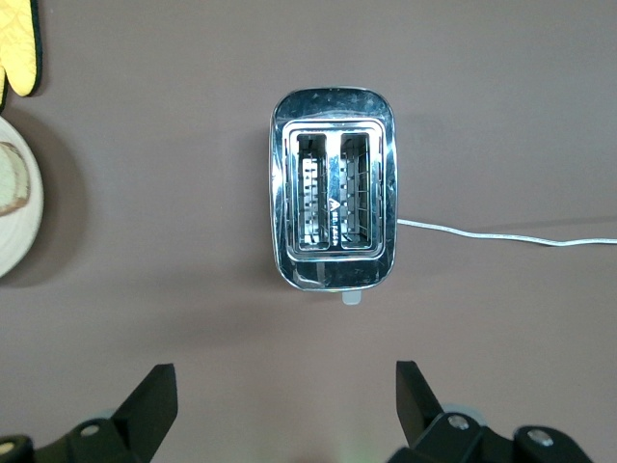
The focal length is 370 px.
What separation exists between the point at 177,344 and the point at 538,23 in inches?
32.00

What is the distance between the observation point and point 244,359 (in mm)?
653

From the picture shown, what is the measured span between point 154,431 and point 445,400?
663mm

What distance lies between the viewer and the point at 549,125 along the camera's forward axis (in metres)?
0.627

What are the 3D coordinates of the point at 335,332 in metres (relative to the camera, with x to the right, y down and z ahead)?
(0.042, 0.174, 0.653)

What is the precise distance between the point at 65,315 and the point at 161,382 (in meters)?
0.626

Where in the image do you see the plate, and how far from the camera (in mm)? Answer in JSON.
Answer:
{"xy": [21, 234], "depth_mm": 583}

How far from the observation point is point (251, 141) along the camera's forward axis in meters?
0.615

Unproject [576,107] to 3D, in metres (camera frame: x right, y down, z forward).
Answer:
(0.448, -0.212, 0.625)

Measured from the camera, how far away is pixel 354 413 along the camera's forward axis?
67.0 cm

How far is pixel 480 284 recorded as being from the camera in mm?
652

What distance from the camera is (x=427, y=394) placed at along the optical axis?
0.401 feet

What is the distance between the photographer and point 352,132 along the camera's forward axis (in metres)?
0.443

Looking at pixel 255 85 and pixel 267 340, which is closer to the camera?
pixel 255 85

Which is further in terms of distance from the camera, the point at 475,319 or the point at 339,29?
the point at 475,319

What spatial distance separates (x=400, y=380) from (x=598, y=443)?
2.668ft

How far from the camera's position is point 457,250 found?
0.644m

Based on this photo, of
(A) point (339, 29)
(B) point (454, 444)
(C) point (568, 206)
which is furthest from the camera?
(C) point (568, 206)
